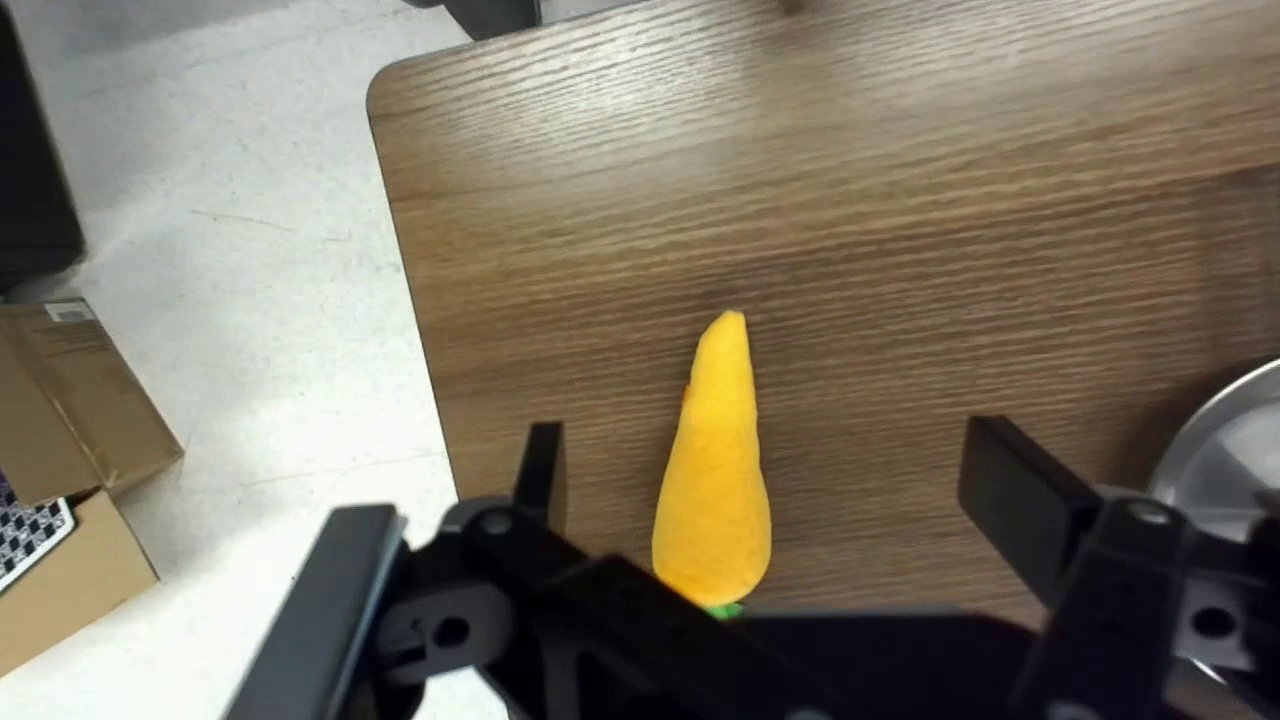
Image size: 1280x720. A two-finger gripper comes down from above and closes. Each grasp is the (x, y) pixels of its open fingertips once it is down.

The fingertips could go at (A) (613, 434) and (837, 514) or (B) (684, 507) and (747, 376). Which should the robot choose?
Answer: A

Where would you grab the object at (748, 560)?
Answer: [[640, 442], [791, 445]]

